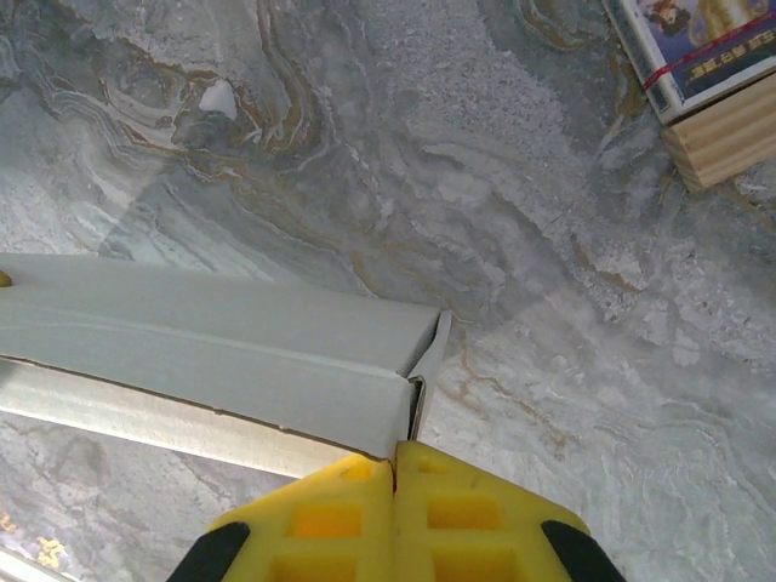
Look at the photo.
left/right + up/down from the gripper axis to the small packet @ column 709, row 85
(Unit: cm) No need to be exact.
13 centimeters to the right and 7 centimeters up

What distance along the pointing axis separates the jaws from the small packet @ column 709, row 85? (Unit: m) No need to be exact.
0.13 meters

